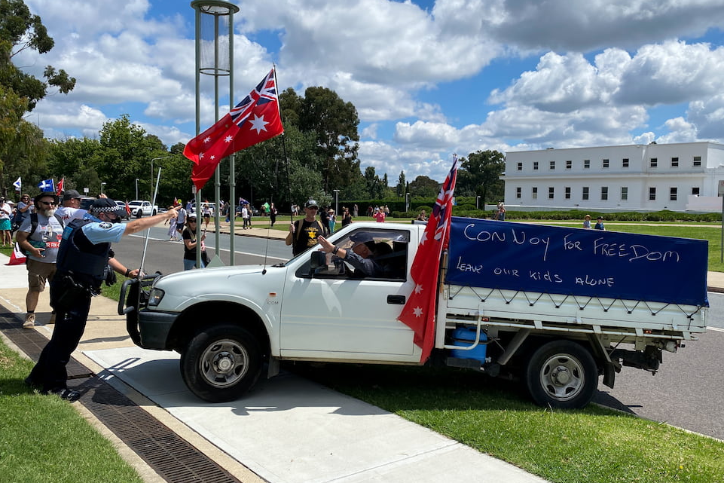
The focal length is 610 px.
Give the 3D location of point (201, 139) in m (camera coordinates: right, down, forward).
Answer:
(-2.23, -1.42, 8.43)

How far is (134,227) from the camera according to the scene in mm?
5534

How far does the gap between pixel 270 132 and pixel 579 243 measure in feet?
15.4

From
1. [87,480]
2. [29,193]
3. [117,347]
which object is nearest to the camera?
[87,480]

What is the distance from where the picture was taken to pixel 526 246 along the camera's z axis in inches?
220

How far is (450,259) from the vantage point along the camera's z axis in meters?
5.57

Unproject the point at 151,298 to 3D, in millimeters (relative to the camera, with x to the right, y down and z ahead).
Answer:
(-2020, 548, 5814)

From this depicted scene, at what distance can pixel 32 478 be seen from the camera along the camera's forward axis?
382 centimetres

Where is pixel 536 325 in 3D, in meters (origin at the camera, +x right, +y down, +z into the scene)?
(1.59, 0.76, 5.48)

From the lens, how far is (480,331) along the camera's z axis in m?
5.62

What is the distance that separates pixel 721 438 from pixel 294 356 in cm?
391

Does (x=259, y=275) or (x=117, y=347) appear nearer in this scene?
(x=259, y=275)

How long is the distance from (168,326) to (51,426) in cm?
128

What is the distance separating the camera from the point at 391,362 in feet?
18.7

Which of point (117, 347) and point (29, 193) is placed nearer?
point (117, 347)

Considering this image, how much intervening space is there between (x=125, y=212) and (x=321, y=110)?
73.2 meters

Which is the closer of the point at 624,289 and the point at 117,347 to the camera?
the point at 624,289

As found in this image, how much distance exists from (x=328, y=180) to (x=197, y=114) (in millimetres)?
68931

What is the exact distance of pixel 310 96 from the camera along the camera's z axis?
77593 mm

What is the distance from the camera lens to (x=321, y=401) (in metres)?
5.79

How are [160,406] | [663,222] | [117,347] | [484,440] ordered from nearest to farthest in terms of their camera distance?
[484,440]
[160,406]
[117,347]
[663,222]

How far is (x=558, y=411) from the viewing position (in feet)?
18.3

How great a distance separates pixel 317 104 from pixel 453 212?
2347 cm
